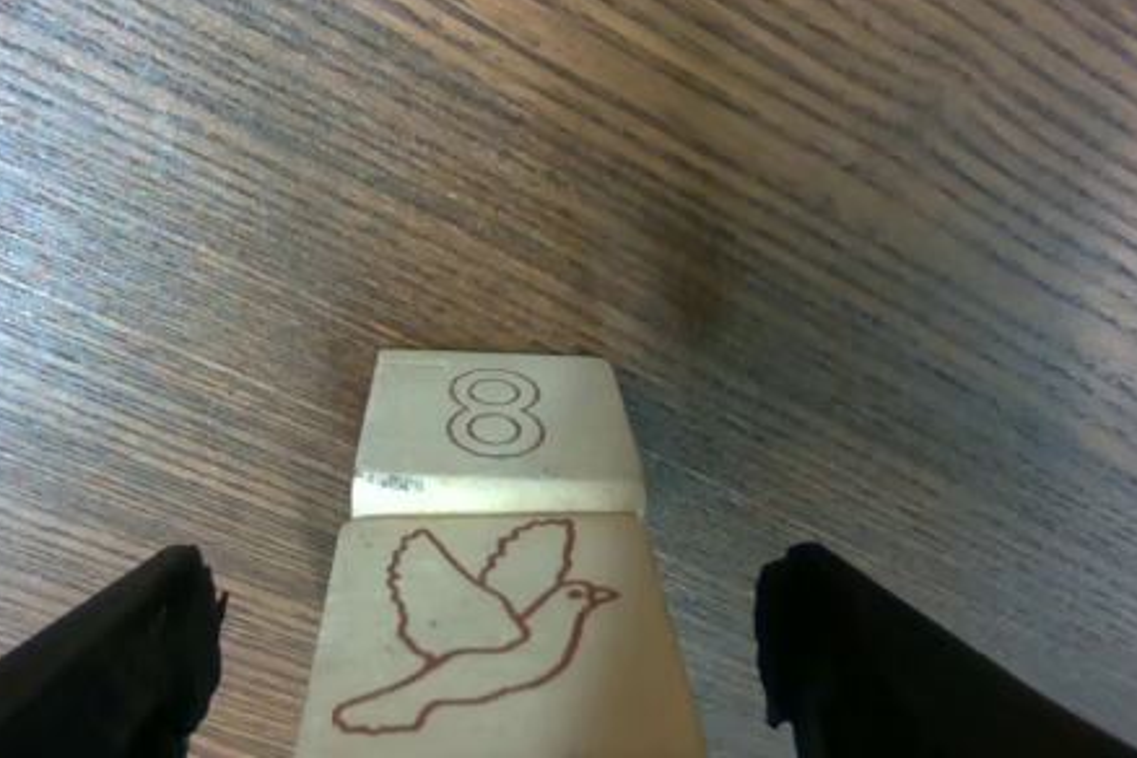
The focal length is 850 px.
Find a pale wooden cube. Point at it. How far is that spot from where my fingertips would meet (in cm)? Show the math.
Where the fingertips would meet: at (491, 591), depth ≈ 9.5 cm
Pale wooden cube: at (494, 655), depth ≈ 7.0 cm
Forward = object depth - fingertip depth = 7.0 - 9.5 = -2.5 cm
Right of the fingertips ≈ 0.1 cm
Down from the fingertips ≈ -0.3 cm
Straight-line distance = √(forward² + right² + down²) = √((-2.5)² + 0.1² + (-0.3)²) = 2.5 cm
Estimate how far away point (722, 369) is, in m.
0.116
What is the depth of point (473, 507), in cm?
8.7
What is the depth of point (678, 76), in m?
0.099
